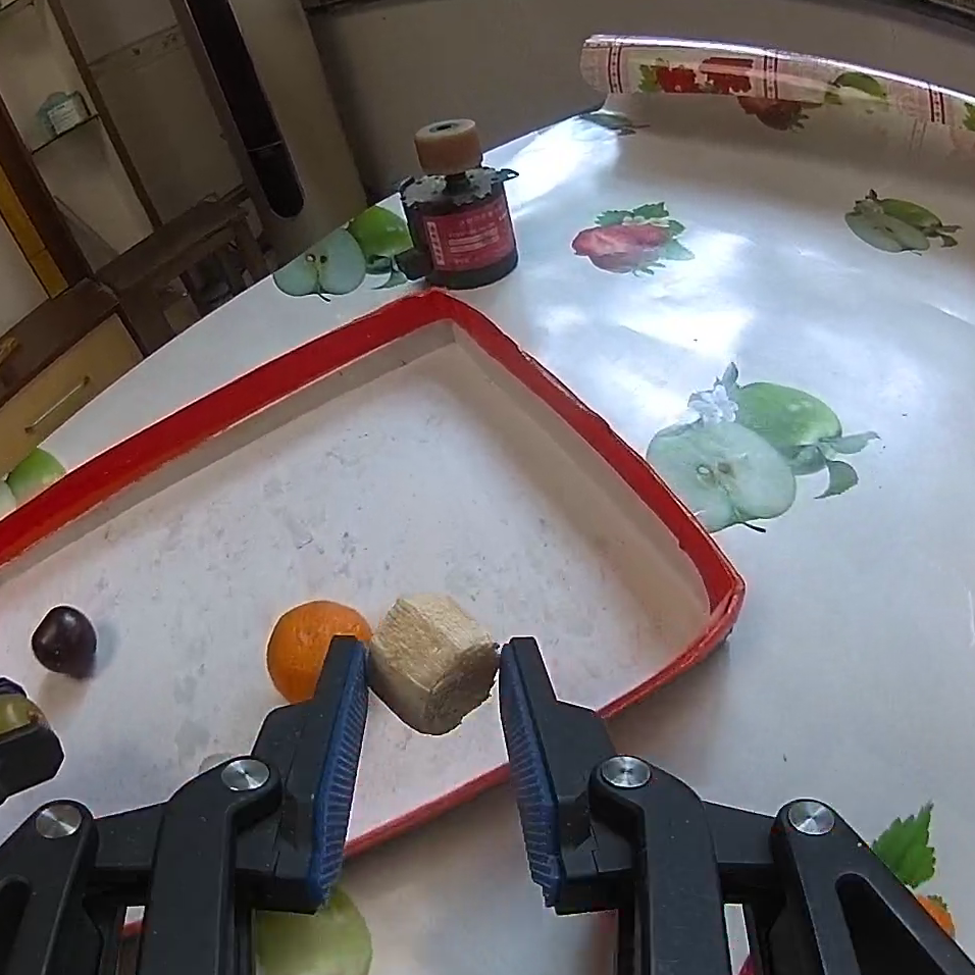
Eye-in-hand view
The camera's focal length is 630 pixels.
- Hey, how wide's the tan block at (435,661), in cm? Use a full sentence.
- The span of the tan block at (435,661) from edge to edge is 2.6 centimetres.
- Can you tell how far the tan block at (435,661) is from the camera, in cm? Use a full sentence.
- The distance from the camera to the tan block at (435,661) is 11.5 centimetres.
